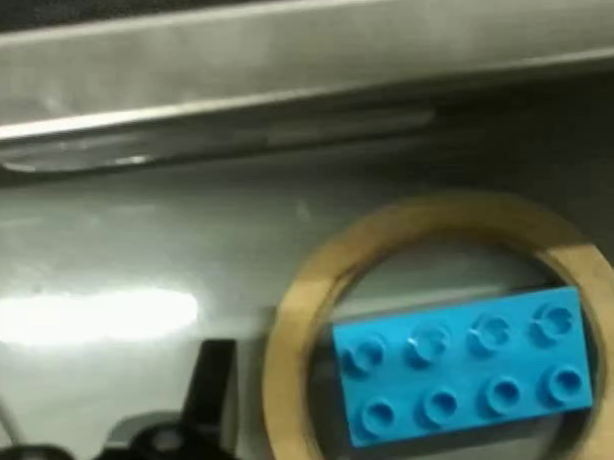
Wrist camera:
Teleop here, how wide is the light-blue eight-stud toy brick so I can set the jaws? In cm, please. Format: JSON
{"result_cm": 3.9}

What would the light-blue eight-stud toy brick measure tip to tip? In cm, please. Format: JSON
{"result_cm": 7.6}

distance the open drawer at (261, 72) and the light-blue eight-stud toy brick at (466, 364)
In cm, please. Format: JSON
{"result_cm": 11.0}

